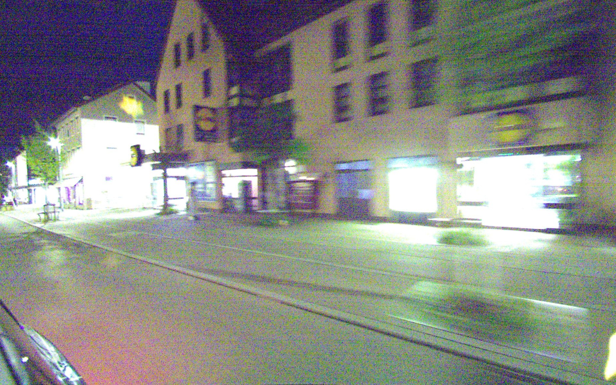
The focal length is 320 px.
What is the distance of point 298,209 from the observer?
16.3m

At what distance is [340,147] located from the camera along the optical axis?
14282mm

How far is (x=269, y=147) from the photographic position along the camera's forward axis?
12.0 metres

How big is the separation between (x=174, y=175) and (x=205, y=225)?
32.7 feet

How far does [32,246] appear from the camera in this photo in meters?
9.78

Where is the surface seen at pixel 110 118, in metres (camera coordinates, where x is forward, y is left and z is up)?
(30.95, 18.63, 6.83)

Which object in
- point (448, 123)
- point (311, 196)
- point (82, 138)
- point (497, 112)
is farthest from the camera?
point (82, 138)

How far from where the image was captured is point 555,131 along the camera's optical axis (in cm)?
870

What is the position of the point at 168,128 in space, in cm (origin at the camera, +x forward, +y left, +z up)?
(2398, 1010, 460)

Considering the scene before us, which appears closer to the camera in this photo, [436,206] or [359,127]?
[436,206]

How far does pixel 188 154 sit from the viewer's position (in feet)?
71.2

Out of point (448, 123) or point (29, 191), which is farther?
point (29, 191)

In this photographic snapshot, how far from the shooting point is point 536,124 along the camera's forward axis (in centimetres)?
898

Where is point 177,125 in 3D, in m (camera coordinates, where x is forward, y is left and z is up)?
(22.46, 8.78, 4.47)

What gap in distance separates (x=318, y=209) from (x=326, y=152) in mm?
2682

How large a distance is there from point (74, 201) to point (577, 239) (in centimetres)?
3918

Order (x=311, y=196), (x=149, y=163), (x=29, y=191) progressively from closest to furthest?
(x=311, y=196), (x=149, y=163), (x=29, y=191)

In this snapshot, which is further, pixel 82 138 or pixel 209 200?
pixel 82 138

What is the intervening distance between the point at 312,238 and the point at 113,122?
30.2 metres

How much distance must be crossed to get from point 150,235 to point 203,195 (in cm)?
950

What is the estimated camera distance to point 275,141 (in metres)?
12.4

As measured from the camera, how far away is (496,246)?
706 centimetres

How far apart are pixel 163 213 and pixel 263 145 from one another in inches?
412
